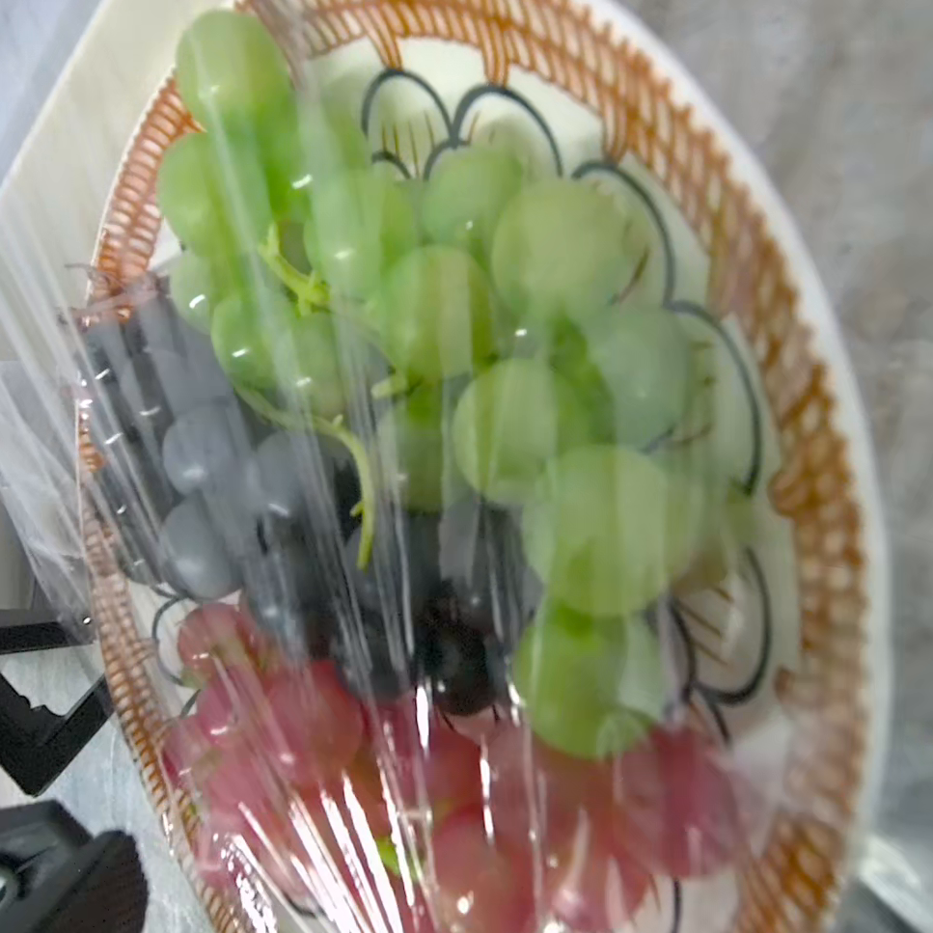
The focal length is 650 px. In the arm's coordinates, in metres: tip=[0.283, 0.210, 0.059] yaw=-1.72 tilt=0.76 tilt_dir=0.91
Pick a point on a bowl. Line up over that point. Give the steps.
Bowl: at (475, 43)
Going straight down, the gripper lands at: (624, 738)
Error right in the picture ≈ -0.008 m
Error up in the picture ≈ 0.112 m
Picture right, in the arm's axes = (cos(yaw), sin(yaw)) = (cos(-1.72), sin(-1.72)) = (-0.149, -0.989)
Picture up, in the arm's axes = (-sin(yaw), cos(yaw)) = (0.989, -0.149)
Move = error right × picture right + error up × picture up = -0.008 × (-0.149, -0.989) + 0.112 × (0.989, -0.149) = (0.112, -0.009) m
New position = tip + move = (0.283, 0.210) + (0.112, -0.009) = (0.395, 0.201) m
Length of the move = √(0.112² + (-0.009)²) = 0.112 m
Lined up to begin with (within 0.02 m)? 0.112 ≥ 0.02, so no
